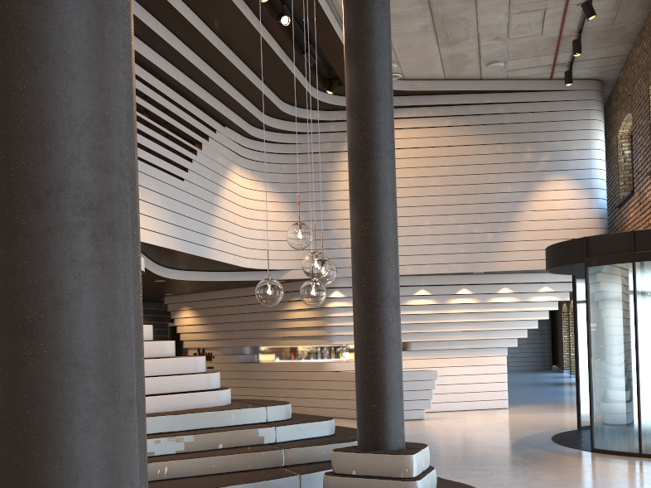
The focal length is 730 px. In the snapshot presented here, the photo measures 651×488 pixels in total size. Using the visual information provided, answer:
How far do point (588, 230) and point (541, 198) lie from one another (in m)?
1.03

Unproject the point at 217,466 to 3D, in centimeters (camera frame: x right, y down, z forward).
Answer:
(-98, 202, 641)

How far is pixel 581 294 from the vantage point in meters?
11.9

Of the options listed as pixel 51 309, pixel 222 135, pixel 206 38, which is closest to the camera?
pixel 51 309

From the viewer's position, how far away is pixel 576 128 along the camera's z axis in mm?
13994

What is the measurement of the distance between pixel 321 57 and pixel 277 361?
21.5ft

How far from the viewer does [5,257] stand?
1376 mm

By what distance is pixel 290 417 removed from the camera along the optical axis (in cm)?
759

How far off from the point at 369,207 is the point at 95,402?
447cm

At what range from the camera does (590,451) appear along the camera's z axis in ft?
30.9

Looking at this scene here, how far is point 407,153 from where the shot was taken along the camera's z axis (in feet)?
45.8

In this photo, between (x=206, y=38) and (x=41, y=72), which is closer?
(x=41, y=72)

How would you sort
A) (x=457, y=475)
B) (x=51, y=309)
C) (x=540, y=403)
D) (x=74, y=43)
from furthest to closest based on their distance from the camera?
(x=540, y=403)
(x=457, y=475)
(x=74, y=43)
(x=51, y=309)

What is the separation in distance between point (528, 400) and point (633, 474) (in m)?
8.91

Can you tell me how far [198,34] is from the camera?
9.83 meters

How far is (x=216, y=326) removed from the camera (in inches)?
641

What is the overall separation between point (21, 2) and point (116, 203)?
0.42 m

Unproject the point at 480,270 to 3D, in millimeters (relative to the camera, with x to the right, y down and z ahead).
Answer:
(2844, 506, 13675)

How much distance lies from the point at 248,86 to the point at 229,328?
6039mm

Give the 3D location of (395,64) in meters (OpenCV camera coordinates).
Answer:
(1.15, -2.96, 12.77)

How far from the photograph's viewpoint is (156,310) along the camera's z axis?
58.0 feet

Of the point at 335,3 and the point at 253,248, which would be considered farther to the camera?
the point at 253,248

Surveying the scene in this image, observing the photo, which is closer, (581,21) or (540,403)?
(581,21)
